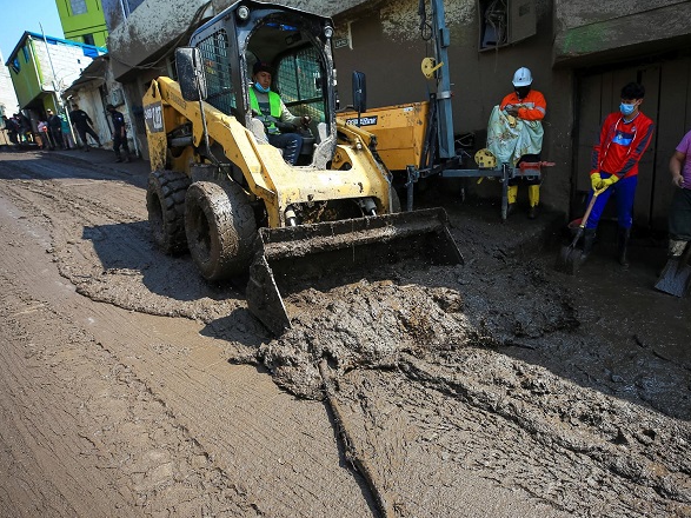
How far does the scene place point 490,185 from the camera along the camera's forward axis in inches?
247

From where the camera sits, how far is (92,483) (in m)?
2.09

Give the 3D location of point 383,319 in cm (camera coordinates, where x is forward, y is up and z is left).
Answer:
(305, -43, -27)

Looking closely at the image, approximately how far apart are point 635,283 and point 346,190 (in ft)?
10.1

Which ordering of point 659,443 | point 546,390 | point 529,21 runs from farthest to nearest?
point 529,21 → point 546,390 → point 659,443

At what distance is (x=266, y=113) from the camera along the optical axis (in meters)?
4.79

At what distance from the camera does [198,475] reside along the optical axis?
2.12 meters

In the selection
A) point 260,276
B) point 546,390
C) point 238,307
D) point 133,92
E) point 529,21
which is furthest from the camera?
point 133,92

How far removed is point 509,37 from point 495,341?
4585 millimetres

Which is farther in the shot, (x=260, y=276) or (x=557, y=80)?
(x=557, y=80)

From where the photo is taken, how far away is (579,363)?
116 inches

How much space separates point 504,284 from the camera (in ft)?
12.3

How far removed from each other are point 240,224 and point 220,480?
2.19m

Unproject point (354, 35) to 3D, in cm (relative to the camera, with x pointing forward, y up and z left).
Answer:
(811, 409, -18)

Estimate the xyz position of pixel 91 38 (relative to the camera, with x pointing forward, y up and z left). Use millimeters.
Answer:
(27808, 13763, 15890)

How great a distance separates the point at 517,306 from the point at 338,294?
1439mm

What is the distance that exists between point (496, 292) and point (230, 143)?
2.66m

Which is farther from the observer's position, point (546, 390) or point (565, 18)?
point (565, 18)

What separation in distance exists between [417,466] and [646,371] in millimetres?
1863

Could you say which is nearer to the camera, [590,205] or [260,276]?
[260,276]

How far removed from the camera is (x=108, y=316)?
12.7ft

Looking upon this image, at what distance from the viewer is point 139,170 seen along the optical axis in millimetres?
11442

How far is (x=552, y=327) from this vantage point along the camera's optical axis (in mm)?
3373
